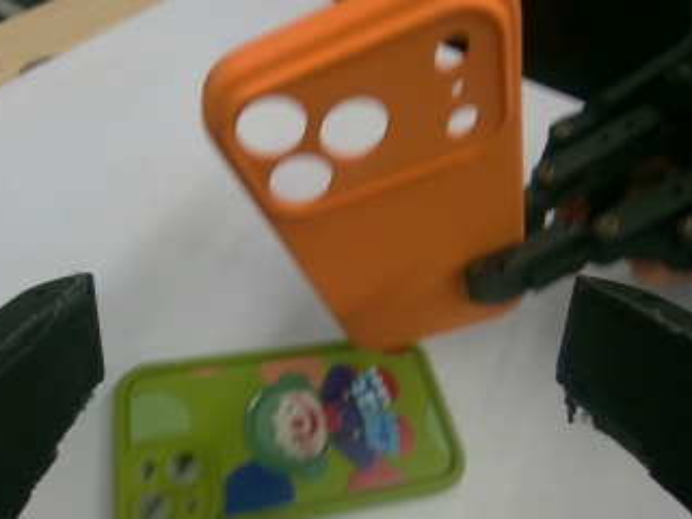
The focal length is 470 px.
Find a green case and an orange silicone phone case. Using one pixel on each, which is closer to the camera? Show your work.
Green case: pixel (286, 433), depth ~ 20.7 cm
Orange silicone phone case: pixel (388, 197), depth ~ 13.5 cm
Comparison: 13.5 < 20.7
Closer to the camera: orange silicone phone case
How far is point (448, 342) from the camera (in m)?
0.260
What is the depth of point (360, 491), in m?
0.197
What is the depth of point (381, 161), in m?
0.125
